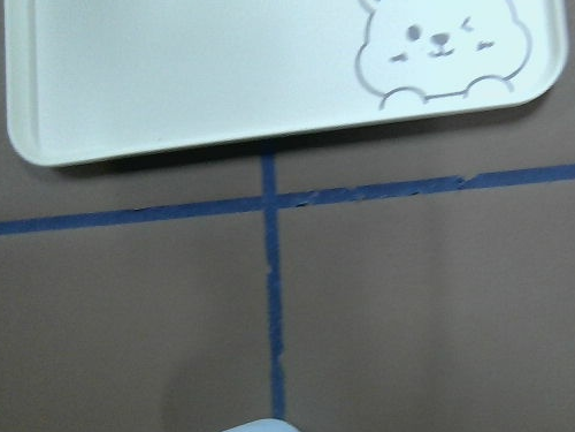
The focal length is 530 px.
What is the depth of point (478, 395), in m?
0.333
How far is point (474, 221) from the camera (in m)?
0.341
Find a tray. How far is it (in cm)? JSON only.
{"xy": [129, 63], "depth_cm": 37.8}
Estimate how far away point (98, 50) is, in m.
0.383
